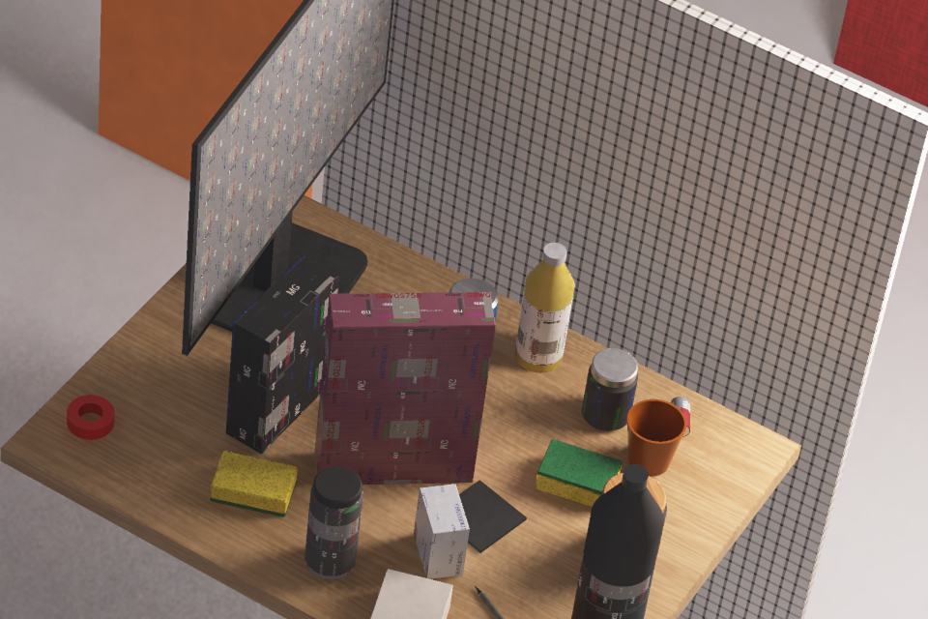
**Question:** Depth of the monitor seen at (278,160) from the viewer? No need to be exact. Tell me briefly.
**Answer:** About 4.3 m.

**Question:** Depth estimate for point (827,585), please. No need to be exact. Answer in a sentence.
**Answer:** I'd estimate 5.2 m.

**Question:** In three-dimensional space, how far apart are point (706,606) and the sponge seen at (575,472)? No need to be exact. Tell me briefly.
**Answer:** 0.8 m

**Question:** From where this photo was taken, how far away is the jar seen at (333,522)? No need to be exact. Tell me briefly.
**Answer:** Looks like 4.1 m.

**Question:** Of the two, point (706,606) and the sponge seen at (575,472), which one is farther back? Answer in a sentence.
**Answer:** It would be point (706,606).

